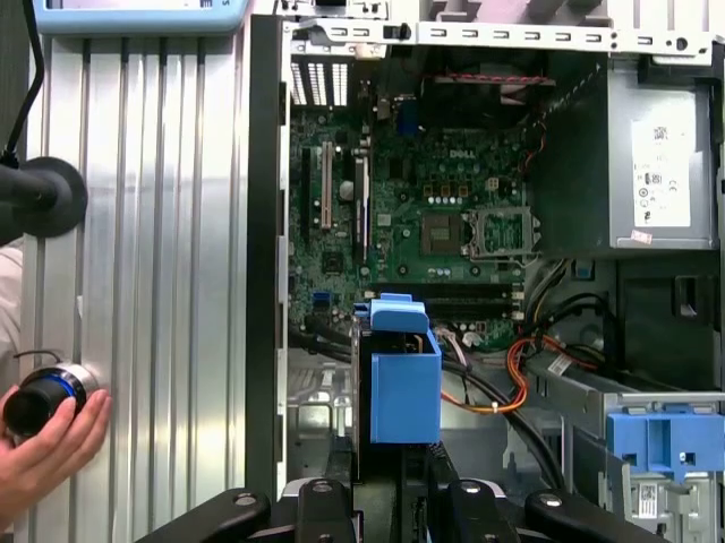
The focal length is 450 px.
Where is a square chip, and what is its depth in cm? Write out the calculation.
Location: (442, 226)
Opposite edges: (441, 214), (441, 255)
Apparent size = 255 − 214 = 41 px
Actual size ≈ 4.2 cm
Distance from the camera = focal length × actual size / apparent size = 450 × 4.2 / 41 = 46.1 cm
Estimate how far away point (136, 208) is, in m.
0.465
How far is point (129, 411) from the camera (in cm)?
46.0
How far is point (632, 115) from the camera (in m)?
0.327
